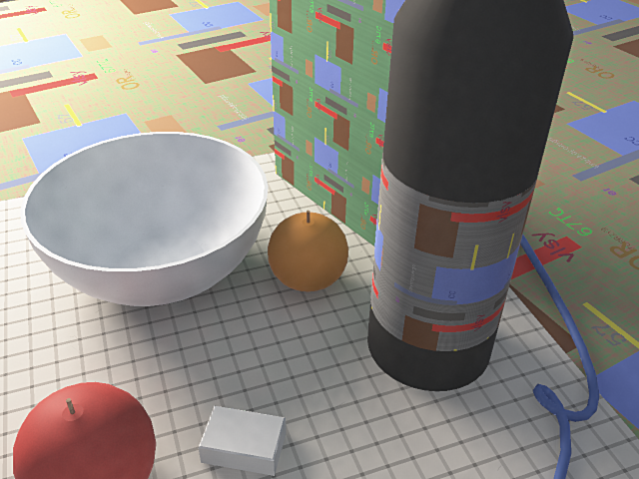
nearer item, the bowl @ column 147, row 216 vs the block @ column 243, row 440 - The block
distance camera to the point at column 110, row 147 - 55 cm
the point at column 92, row 294 z distance from camera - 46 cm
the point at column 289, row 23 camera range - 53 cm
depth diff the point at column 521, row 259 - the point at column 327, row 433 - 13 cm
depth reading for the point at column 305, row 290 - 50 cm
